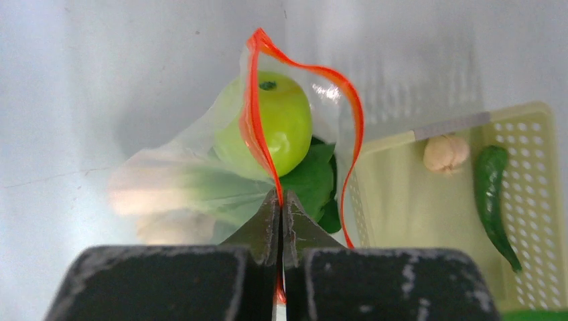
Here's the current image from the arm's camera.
<question>please estimate depth for the spot at pixel (364, 194)
Report lengths in inches.</question>
<answer>~14.6 inches</answer>
<question>From this vantage point, how far off is the spot at pixel (405, 259), in inches?</question>
<answer>~1.3 inches</answer>
<question>In this picture, how far from the camera is the spot at pixel (377, 91), in inches?</question>
<answer>~14.0 inches</answer>
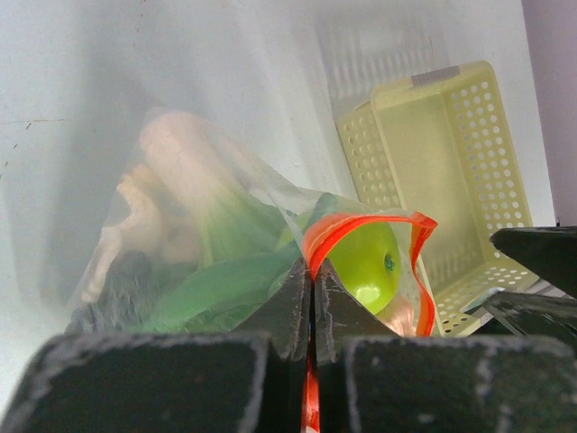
<question>please estimate depth for the spot at pixel (437, 299)
Report lengths in inches.</question>
<answer>~20.1 inches</answer>
<question>From this vantage point, how far off is the spot at pixel (473, 97), in inches?</question>
<answer>~19.7 inches</answer>
<question>In this picture, how far from the camera is the spot at pixel (314, 305), in inches?</question>
<answer>~4.1 inches</answer>
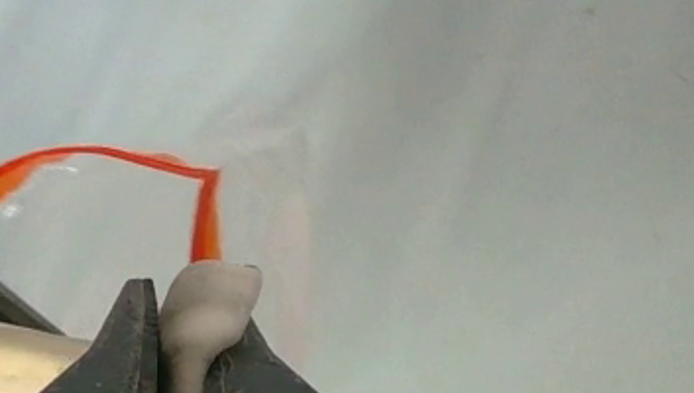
<question>please estimate depth for the spot at pixel (612, 213)
Report lengths in inches.</question>
<answer>~16.3 inches</answer>
<question>From this vantage point, how far off is the spot at pixel (431, 388), in inches?</question>
<answer>~15.9 inches</answer>
<question>In this picture, how far from the camera is the spot at pixel (134, 193), in inches?</question>
<answer>~19.8 inches</answer>
